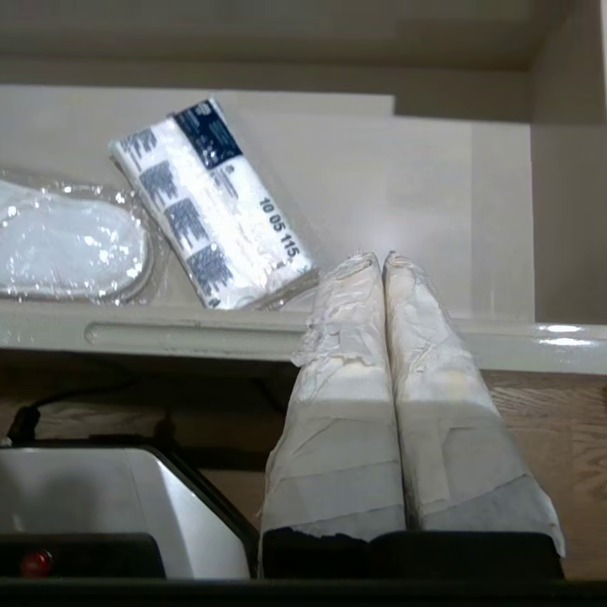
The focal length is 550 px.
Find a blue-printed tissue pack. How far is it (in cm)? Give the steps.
Position in the image: (190, 171)
Opposite edges: (170, 240), (263, 182)
Size in the image = √((263 - 170)² + (240 - 182)²) = 110 px
True size ≈ 9.6 cm
Distance from the camera = focal length · true size / size in the image = 550 · 9.6 / 110 = 48.0 cm
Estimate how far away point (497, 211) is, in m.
0.512
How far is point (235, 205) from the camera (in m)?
0.477
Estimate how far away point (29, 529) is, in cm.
58.7
